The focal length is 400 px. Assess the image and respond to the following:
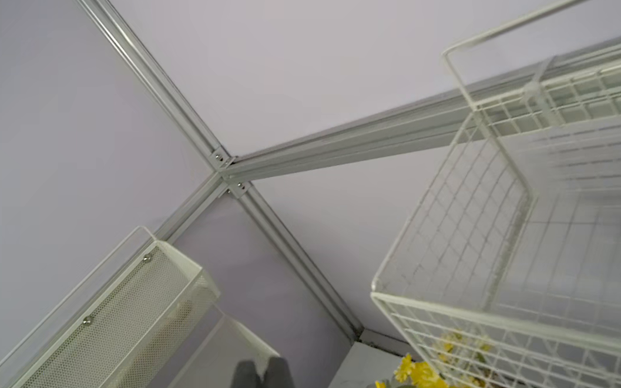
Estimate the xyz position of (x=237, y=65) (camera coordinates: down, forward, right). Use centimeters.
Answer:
(-15.3, 48.1, -9.4)

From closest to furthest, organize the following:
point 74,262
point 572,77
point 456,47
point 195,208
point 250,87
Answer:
point 572,77 → point 456,47 → point 250,87 → point 74,262 → point 195,208

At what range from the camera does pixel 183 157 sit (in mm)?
663

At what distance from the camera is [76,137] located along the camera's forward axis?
56.8cm

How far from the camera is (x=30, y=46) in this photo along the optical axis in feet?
1.75

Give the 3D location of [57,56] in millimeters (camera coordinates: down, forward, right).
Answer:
(-200, 555, -397)

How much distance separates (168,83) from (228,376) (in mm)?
449

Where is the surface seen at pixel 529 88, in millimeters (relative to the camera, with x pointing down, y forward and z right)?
(-60, 252, 128)

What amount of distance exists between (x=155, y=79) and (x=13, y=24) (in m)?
0.22

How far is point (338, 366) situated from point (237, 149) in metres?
0.44

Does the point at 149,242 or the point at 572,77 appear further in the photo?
the point at 149,242

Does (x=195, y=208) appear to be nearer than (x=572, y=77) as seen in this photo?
No

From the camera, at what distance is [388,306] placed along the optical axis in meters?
0.23

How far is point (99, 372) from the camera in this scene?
55.3cm

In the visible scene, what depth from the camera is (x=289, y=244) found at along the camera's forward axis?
759 mm

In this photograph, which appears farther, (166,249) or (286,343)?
(286,343)

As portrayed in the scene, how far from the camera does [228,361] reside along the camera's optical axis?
0.63 meters

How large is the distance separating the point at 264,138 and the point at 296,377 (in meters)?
0.44

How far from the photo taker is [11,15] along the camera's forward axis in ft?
1.71

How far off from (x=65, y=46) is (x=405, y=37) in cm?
53.3

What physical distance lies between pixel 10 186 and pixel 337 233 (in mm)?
488

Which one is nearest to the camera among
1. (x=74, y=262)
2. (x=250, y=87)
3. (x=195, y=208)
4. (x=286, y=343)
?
(x=250, y=87)

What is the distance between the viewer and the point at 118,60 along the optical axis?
606 millimetres
